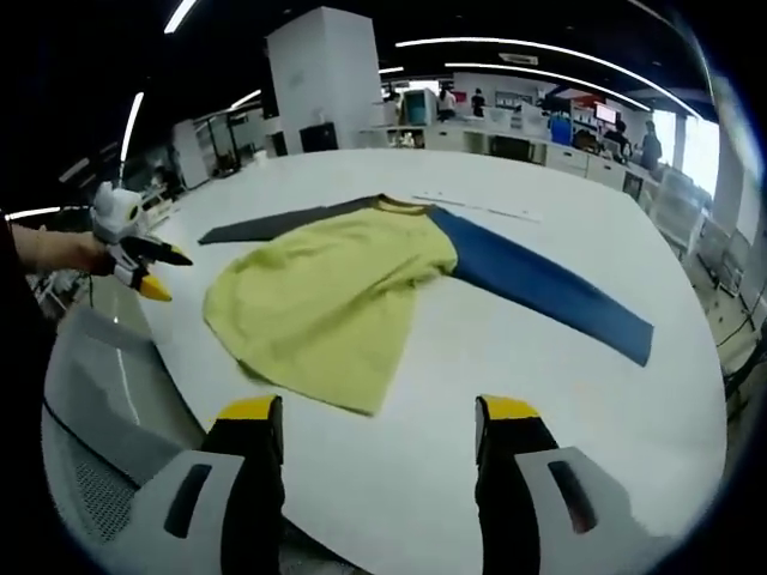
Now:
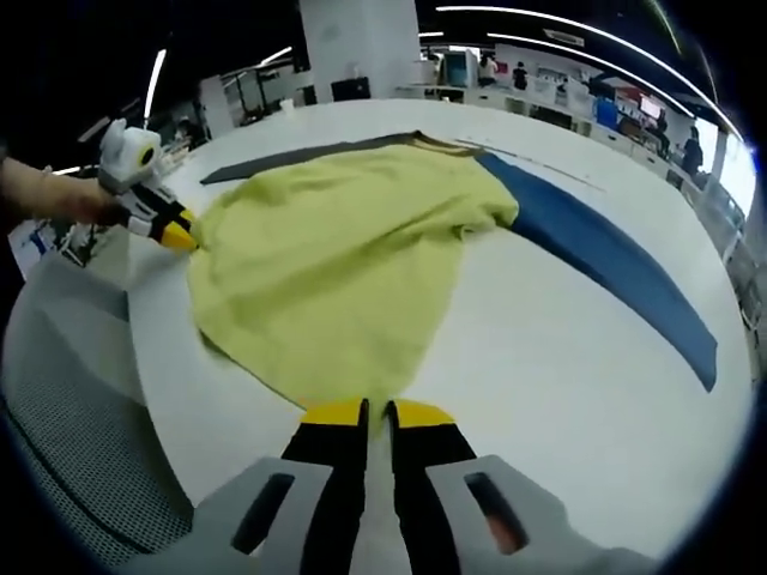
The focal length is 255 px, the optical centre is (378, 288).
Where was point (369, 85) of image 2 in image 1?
[335, 130]
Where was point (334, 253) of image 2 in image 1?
[331, 307]
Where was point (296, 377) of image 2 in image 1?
[319, 387]
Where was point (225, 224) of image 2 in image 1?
[242, 288]
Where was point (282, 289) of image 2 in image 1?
[298, 334]
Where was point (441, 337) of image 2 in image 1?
[404, 354]
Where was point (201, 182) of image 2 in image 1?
[199, 242]
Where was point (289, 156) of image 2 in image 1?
[276, 220]
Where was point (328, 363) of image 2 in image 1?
[338, 376]
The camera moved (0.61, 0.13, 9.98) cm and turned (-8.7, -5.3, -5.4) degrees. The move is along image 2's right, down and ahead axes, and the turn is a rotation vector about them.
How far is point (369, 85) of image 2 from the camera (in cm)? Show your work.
Match in image 1: (335, 130)
Lens distortion: too large to triangulate
Depth by eye ≈ 210.1 cm
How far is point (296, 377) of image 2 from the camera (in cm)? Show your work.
Match in image 1: (319, 387)
Lens distortion: too large to triangulate
Depth by eye ≈ 13.6 cm
